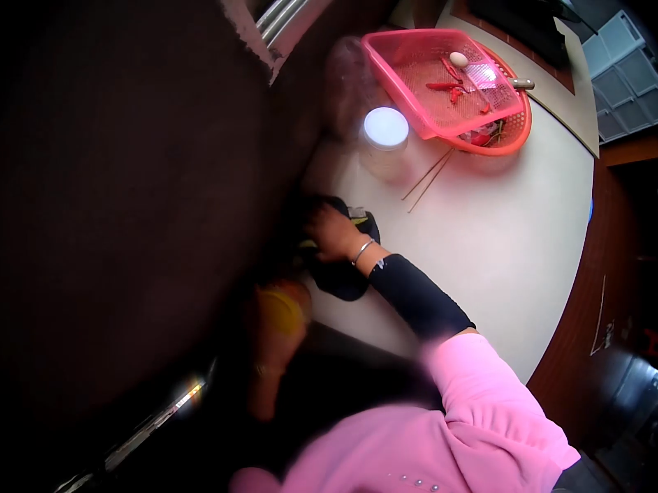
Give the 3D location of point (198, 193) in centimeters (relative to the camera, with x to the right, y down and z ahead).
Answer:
(-12.9, -5.3, 22.2)

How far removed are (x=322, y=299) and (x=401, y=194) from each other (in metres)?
0.28

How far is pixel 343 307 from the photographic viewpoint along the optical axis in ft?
1.68

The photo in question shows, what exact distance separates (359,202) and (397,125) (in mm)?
197

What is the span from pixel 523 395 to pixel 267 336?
0.34 metres

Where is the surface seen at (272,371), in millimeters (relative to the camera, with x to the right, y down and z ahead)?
(-83, 184, 332)

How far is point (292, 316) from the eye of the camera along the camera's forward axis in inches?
14.91

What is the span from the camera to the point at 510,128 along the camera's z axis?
431 mm

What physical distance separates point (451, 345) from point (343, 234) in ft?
0.89

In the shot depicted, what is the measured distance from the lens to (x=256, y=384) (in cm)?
31.9

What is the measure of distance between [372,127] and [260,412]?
468 mm

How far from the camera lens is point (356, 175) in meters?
0.51

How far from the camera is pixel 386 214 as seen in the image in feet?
1.69

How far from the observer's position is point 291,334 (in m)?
0.37

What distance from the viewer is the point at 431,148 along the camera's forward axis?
1.621ft

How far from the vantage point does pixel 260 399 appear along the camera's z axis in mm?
314

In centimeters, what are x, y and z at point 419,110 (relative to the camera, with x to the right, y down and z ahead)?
(13.4, -20.2, 31.7)

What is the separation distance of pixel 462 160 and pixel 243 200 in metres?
0.47
